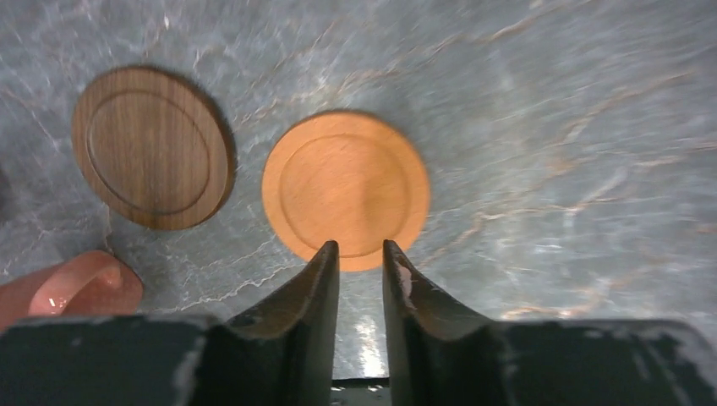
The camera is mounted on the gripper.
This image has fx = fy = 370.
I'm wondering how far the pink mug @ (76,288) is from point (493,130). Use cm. 20.6 cm
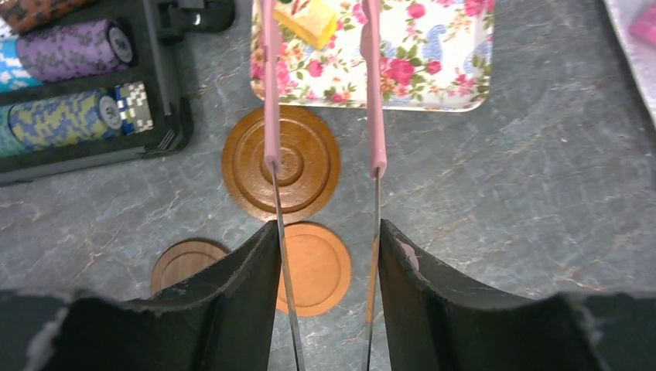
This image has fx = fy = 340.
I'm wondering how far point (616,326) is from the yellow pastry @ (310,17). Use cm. 29.1 cm
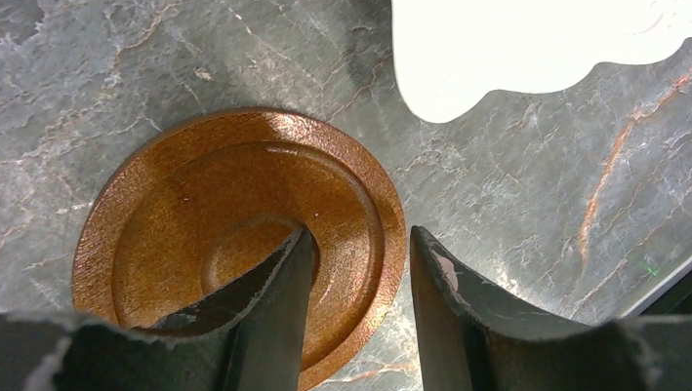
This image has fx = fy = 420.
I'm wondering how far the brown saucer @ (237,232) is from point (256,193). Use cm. 1.5 cm
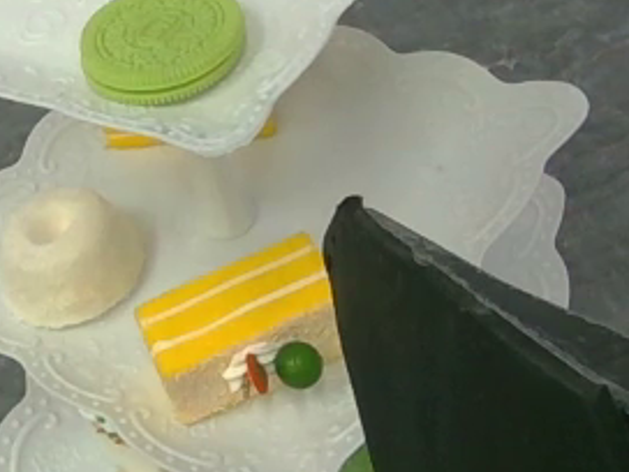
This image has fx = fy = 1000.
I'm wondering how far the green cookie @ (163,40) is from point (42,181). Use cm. 16.7 cm
